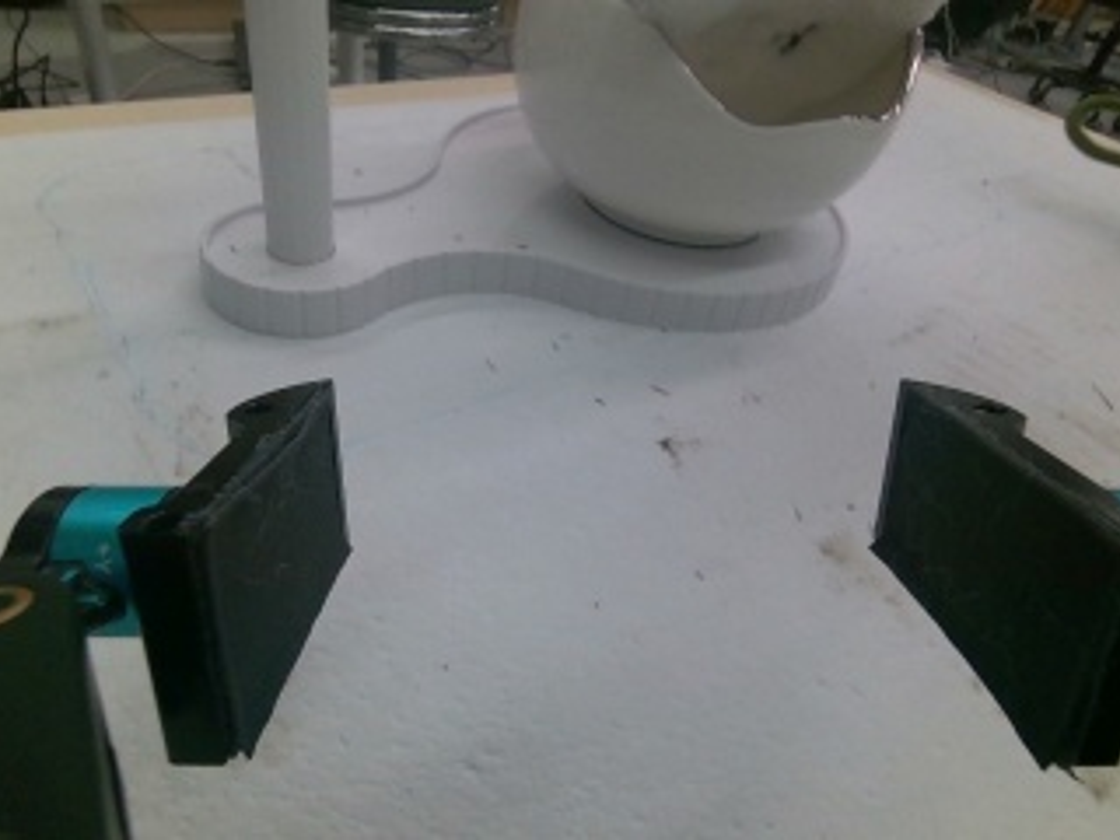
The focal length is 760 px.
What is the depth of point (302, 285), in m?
0.22
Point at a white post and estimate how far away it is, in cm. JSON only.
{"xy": [313, 236], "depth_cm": 22.5}
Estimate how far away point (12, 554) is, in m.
0.07
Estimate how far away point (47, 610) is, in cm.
6.2
